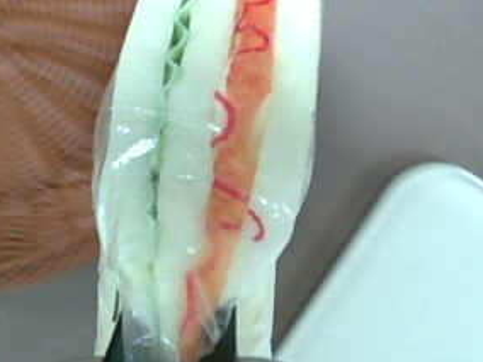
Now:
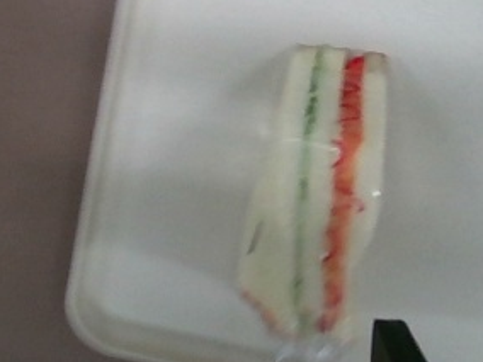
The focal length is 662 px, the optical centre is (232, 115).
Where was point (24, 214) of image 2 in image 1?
out of view
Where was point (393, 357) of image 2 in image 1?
on the gripper
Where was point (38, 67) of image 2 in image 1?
hidden
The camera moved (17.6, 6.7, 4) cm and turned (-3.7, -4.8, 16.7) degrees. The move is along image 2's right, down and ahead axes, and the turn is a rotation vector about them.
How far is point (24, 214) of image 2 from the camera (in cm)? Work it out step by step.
Same point in image 1: out of view, so can't triangulate
Estimated depth ≈ 38.5 cm
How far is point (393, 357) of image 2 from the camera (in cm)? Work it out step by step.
Same point in image 1: it moves with the camera, so can't triangulate
Estimated depth ≈ 12.6 cm
